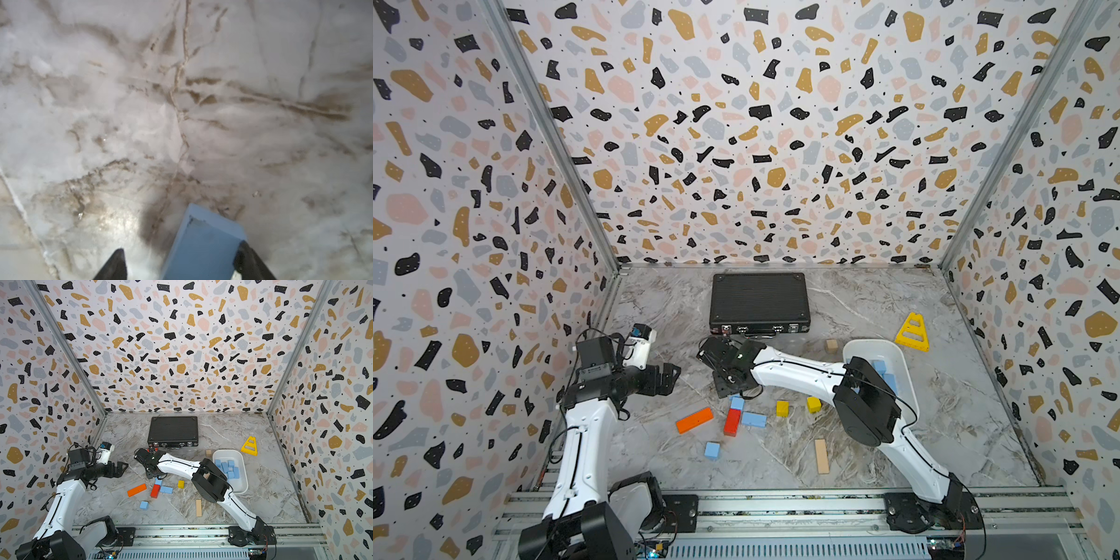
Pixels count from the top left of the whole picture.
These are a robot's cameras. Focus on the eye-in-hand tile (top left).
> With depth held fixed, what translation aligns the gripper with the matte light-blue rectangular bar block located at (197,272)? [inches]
right: 0.2 inches, then down: 0.1 inches
